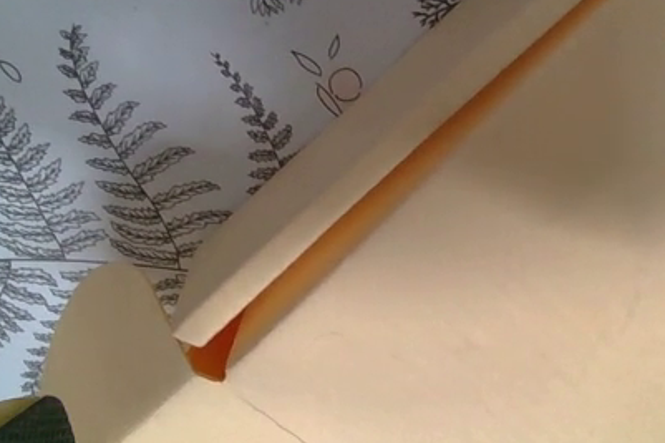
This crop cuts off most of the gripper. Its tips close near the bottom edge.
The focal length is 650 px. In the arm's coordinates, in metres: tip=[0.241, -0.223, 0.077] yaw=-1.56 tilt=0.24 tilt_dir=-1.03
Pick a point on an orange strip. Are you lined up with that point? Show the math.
Orange strip: pixel (261, 321)
Spot straight below the gripper: (372, 390)
Offset right in the image: about -0.017 m
Offset up in the image: about 0.012 m
Image right, in the arm's axes = (cos(yaw), sin(yaw)) = (cos(-1.56), sin(-1.56)) = (0.011, -1.000)
Image up, in the arm's axes = (-sin(yaw), cos(yaw)) = (1.000, 0.011)
Move = offset right * image right + offset up * image up = -0.017 * (0.011, -1.000) + 0.012 * (1.000, 0.011) = (0.012, 0.017) m
Goal = tip + move = (0.241, -0.223) + (0.012, 0.017) = (0.253, -0.206) m
Distance to move = sqrt(0.012^2 + 0.017^2) = 0.021 m
Lined up (within 0.02 m)? 0.021 >= 0.02, so no
